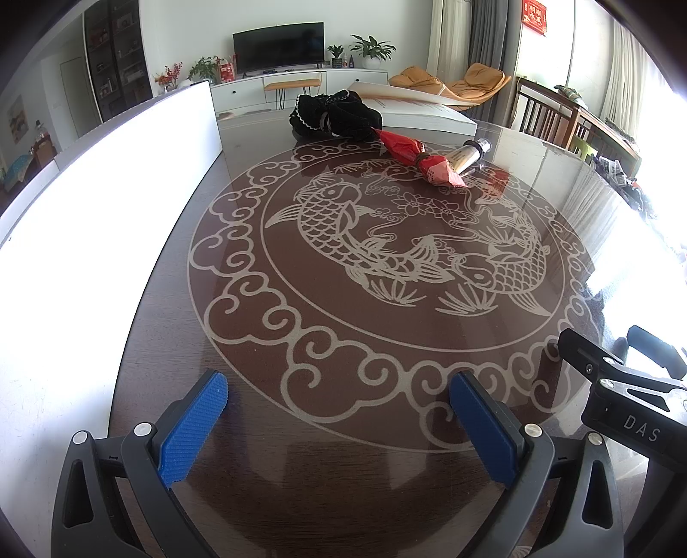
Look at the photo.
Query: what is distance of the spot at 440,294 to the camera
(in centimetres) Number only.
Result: 14.2
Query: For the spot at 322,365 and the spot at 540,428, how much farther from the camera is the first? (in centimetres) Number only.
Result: 5.8
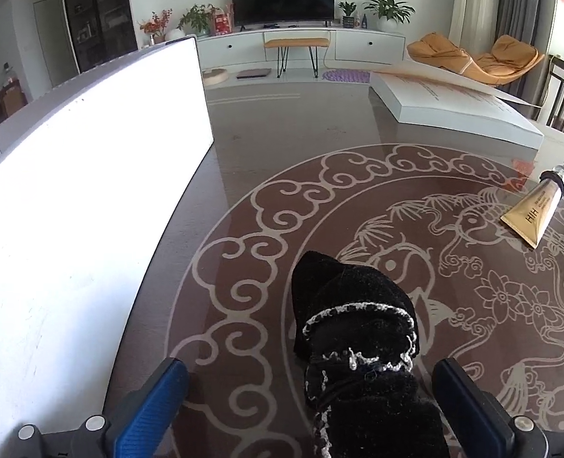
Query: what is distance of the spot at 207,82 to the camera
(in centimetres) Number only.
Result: 222.8
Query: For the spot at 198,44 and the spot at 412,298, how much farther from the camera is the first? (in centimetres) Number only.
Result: 217.2
